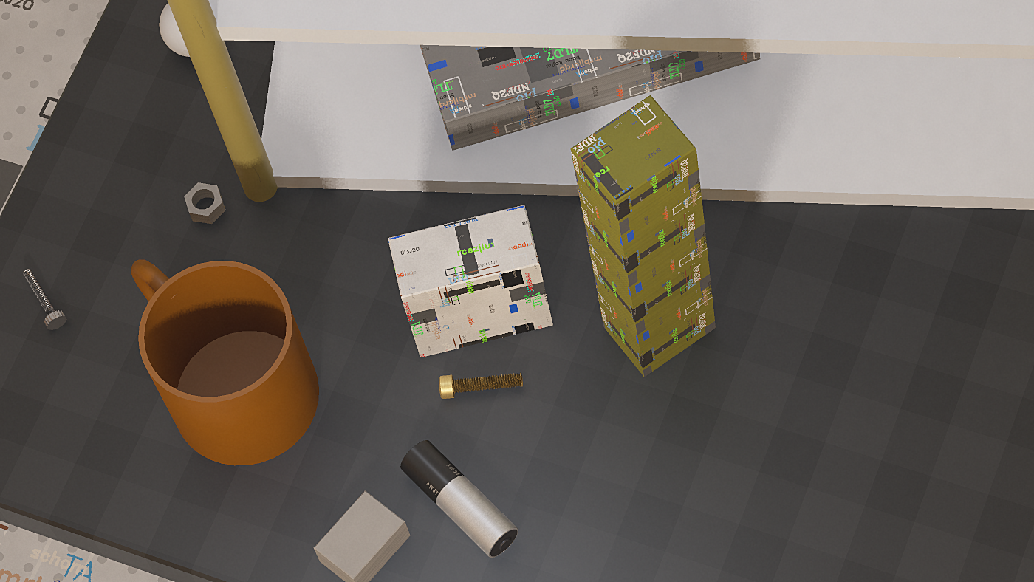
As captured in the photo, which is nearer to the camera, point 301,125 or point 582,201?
point 582,201

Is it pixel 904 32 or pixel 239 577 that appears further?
pixel 239 577

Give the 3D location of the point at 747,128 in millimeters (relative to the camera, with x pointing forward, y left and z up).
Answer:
(1657, -126, 89)

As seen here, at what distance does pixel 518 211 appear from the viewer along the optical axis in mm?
1578

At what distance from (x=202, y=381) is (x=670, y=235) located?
29.3cm

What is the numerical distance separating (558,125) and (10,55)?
944 mm

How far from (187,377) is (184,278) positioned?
0.082 metres

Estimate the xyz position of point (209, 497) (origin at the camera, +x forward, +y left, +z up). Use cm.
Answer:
(161.0, 16.4, -11.0)

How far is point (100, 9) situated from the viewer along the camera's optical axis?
250.8 cm

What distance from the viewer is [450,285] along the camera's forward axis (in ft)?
5.130

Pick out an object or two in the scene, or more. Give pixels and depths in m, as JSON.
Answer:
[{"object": "nut", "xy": [200, 194], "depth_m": 1.684}]

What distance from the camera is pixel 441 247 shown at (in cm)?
157.3

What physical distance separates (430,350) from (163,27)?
250 mm

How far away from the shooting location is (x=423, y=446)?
1.588m

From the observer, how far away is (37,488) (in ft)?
5.322

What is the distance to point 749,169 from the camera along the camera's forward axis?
1645 millimetres

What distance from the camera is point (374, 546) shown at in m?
1.564

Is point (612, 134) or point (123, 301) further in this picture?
point (123, 301)
